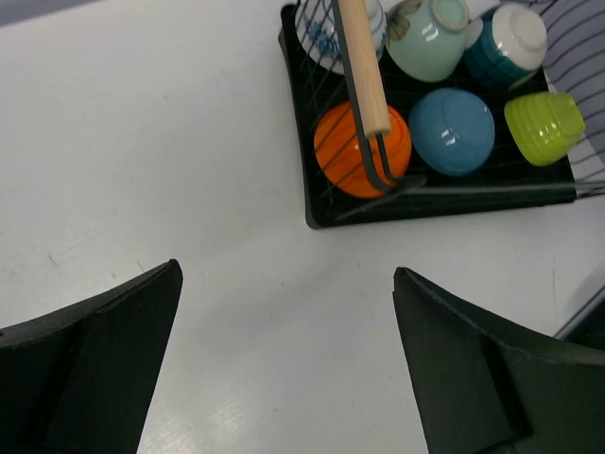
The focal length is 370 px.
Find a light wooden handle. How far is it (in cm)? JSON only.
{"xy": [357, 33], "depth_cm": 25.9}
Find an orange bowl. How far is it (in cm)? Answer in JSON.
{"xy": [343, 169], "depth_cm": 40.1}
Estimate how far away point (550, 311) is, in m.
0.549
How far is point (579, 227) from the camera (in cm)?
59.6
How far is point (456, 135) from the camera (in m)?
0.433
